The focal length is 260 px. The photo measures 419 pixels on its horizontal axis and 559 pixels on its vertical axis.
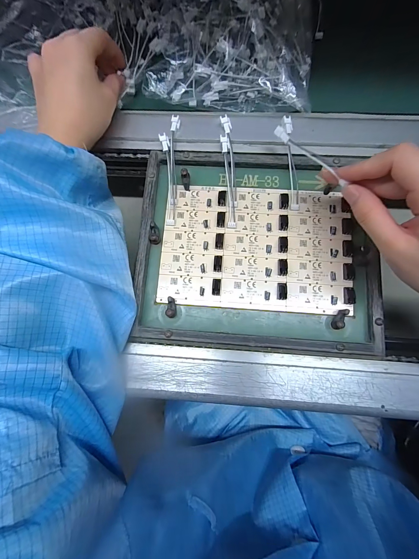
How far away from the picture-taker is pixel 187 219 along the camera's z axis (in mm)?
277

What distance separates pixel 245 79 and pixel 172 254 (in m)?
0.21

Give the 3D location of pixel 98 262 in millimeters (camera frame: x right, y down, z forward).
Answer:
(-95, -14, 219)

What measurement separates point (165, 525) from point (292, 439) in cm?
23.8

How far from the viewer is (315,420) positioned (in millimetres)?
411

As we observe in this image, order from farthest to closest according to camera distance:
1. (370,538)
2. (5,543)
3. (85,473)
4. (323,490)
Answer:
(323,490)
(370,538)
(85,473)
(5,543)

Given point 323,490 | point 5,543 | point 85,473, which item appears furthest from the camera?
point 323,490

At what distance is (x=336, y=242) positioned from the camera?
0.26m

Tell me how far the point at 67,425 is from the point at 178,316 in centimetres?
13.4

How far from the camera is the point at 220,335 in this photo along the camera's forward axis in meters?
0.24

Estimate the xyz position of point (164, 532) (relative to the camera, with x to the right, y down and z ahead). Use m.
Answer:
(-0.036, 0.202, 0.205)

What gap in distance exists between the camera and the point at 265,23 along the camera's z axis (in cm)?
26.5

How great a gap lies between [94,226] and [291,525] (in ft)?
1.15

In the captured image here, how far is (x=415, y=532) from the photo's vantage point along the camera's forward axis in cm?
21.7

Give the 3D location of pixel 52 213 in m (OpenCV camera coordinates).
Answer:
(-0.127, -0.053, 0.208)

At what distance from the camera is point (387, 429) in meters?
0.42

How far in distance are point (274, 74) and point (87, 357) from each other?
1.140ft

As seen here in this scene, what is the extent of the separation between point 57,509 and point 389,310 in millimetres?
413

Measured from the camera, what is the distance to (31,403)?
198 mm

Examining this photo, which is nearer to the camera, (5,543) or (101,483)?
(5,543)

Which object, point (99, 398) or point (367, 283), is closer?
point (99, 398)

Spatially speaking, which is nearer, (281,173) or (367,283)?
(367,283)

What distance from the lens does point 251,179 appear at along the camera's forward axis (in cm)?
28.3
